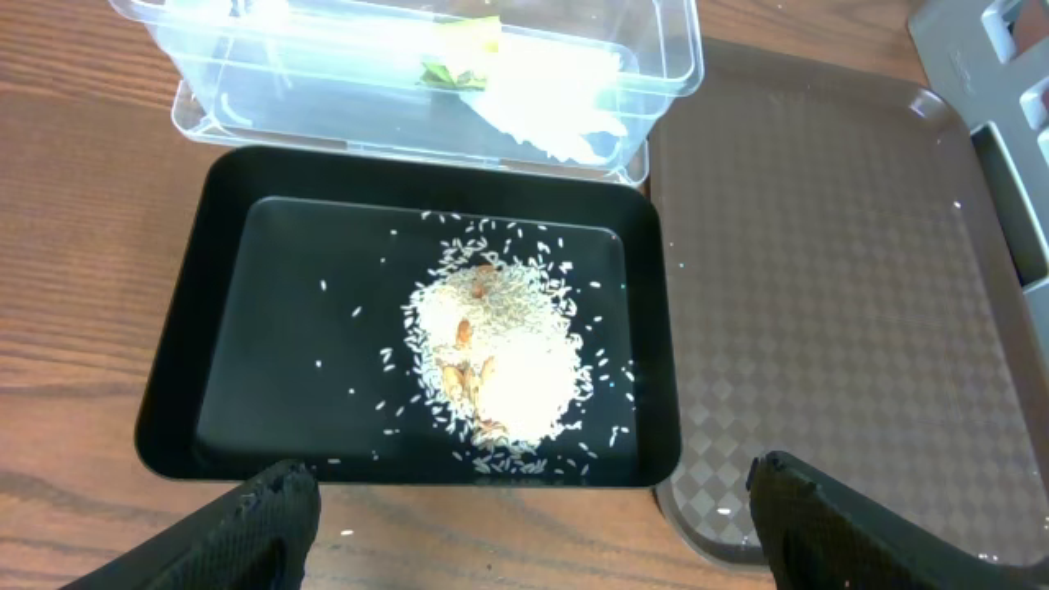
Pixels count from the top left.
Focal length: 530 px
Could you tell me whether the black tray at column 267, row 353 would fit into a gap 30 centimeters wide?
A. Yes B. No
A.
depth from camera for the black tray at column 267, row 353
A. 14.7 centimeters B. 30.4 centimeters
B.
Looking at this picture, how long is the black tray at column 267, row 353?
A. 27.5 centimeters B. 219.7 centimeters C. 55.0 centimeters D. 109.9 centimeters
A.
